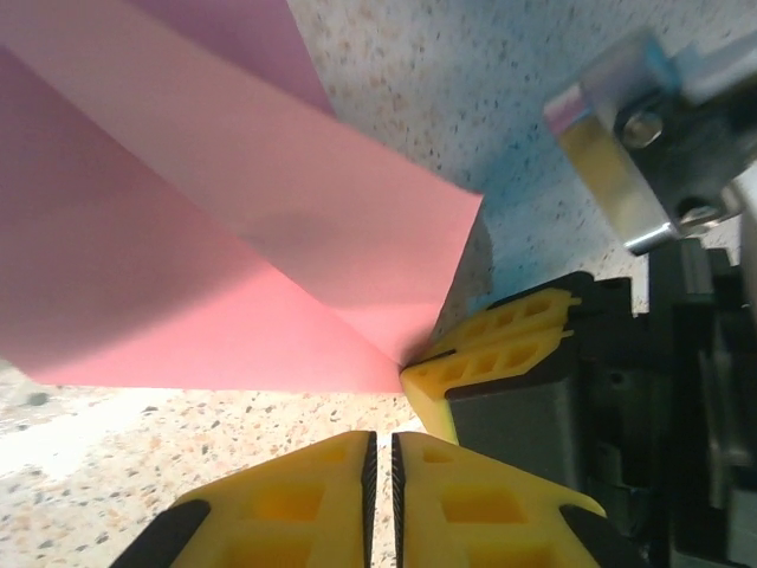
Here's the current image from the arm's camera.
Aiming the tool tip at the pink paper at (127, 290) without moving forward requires 6.2cm left and 2.1cm up.
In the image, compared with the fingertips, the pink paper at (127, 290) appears higher.
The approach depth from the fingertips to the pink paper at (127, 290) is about 2.9cm.
